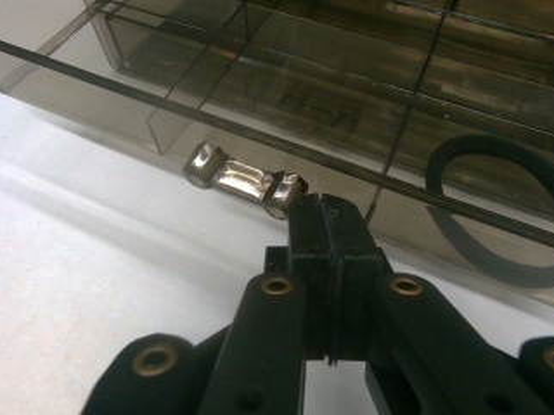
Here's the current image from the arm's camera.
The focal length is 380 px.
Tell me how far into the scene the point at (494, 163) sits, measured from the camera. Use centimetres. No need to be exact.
16

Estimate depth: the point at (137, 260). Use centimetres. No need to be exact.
14

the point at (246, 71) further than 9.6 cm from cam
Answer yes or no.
yes

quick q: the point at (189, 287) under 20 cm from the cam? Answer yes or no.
yes

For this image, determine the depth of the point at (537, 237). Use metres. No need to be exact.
0.08

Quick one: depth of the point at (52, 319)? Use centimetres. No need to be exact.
13

